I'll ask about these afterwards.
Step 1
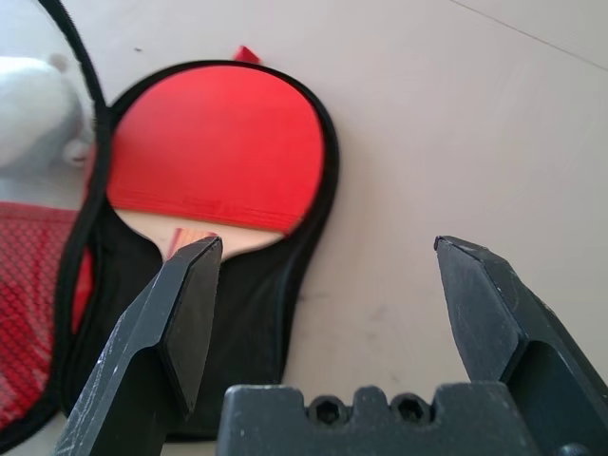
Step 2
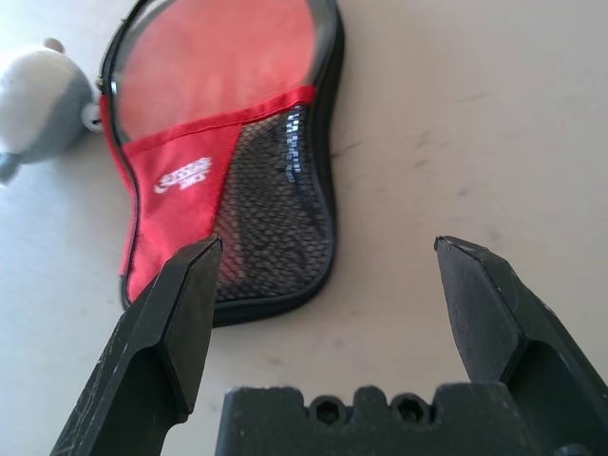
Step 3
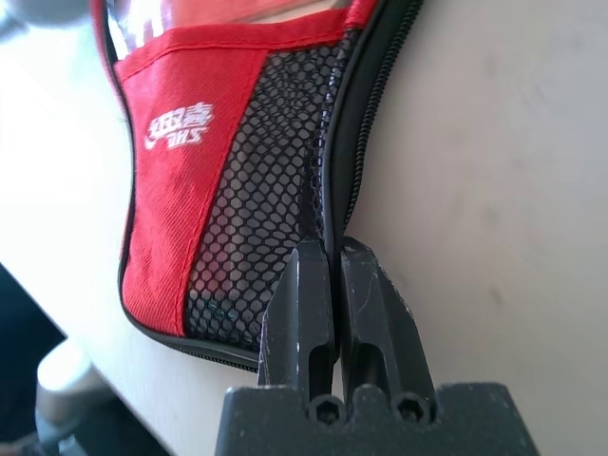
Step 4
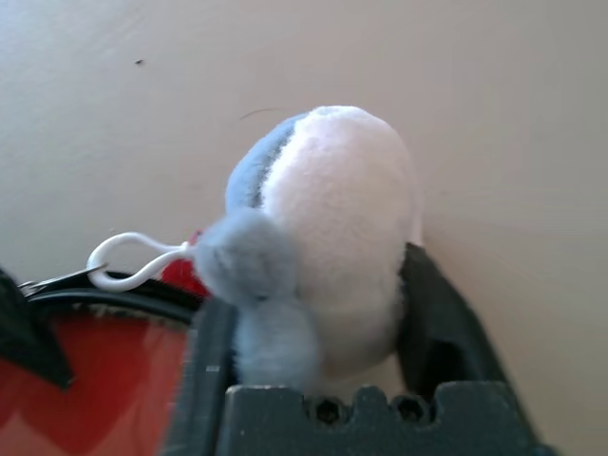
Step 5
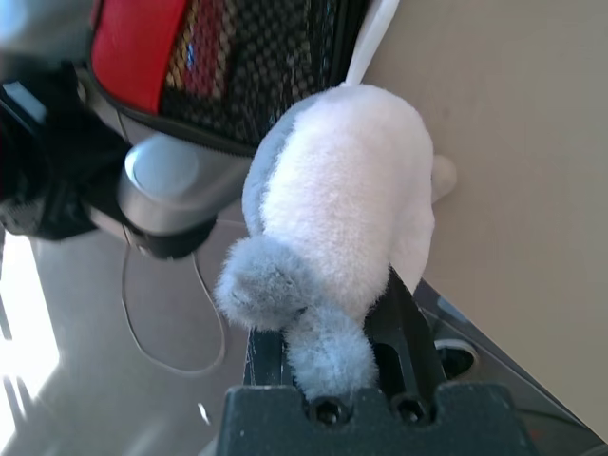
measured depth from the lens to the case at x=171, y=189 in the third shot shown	133 millimetres
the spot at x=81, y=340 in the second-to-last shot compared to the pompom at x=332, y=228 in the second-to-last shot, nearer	the pompom at x=332, y=228 in the second-to-last shot
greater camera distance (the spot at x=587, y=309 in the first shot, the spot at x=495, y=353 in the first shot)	the spot at x=587, y=309 in the first shot
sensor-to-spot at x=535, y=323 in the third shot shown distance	103 millimetres
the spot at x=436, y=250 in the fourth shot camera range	165 millimetres
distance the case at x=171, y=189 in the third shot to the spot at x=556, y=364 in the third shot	130 millimetres
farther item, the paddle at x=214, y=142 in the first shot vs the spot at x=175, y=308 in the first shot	the paddle at x=214, y=142 in the first shot
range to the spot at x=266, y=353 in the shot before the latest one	77 millimetres
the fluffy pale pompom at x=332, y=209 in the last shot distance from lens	80 millimetres
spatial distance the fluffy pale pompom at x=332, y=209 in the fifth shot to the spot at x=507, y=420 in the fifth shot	49 millimetres
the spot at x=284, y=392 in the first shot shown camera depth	64 millimetres
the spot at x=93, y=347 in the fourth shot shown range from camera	146 millimetres
